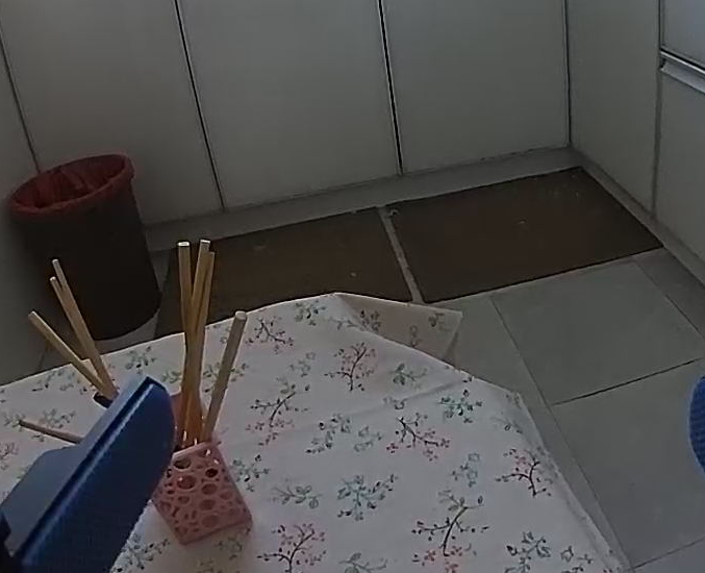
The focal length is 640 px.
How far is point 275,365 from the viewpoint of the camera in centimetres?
67.3

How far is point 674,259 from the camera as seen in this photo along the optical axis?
1.132 meters

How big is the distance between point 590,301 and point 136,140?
0.975 m

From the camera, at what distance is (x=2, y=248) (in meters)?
1.113

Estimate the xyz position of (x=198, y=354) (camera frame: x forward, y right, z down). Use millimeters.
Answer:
(498, -122, 55)

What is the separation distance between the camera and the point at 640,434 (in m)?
0.823

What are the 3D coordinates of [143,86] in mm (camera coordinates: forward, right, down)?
(1242, -444, -399)

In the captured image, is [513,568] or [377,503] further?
[377,503]

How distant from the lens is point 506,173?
57.80 inches

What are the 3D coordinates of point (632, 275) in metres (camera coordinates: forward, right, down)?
(1.119, 0.519, -0.012)

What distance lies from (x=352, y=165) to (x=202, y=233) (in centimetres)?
38.6

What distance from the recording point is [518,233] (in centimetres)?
131.2

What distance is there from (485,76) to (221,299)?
2.397 feet

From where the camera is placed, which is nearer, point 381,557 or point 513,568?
point 513,568

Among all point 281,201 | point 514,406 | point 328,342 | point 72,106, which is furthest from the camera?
point 281,201

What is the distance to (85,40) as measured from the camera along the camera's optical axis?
3.841 feet

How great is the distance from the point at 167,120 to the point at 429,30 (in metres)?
0.584

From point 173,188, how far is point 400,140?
1.691ft

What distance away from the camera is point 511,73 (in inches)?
51.79

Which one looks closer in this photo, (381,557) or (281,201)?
(381,557)

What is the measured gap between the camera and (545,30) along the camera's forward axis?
126.4 centimetres

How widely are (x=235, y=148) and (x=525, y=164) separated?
2.204ft

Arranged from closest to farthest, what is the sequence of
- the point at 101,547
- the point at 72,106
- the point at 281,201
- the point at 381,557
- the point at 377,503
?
the point at 101,547 < the point at 381,557 < the point at 377,503 < the point at 72,106 < the point at 281,201
